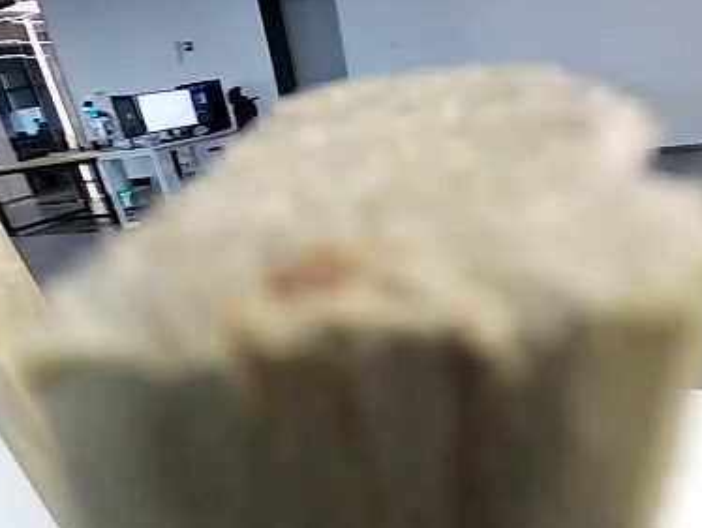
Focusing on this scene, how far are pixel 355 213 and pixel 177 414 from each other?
0.080 feet

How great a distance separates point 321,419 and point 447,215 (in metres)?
0.023

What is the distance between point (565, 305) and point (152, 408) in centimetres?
3.2

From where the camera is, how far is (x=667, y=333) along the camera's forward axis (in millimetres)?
40

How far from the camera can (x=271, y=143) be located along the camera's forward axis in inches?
2.90

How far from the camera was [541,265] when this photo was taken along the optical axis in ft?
0.153

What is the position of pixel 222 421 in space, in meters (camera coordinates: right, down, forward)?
(-0.010, 0.012, 0.043)

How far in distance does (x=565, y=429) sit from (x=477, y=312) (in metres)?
0.011

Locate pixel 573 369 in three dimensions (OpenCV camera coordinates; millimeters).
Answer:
(17, 8, 40)

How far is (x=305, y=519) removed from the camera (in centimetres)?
4.4

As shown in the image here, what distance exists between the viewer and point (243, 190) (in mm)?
65

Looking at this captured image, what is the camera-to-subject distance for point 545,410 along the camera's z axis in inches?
1.62

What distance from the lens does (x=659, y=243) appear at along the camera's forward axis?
47mm

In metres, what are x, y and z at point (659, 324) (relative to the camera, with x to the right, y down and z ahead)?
(0.023, 0.004, 0.040)

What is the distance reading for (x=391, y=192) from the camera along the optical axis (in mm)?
58

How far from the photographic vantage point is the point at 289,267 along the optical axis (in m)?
0.050

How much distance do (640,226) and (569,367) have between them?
17 mm

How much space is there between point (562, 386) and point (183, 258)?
36 mm
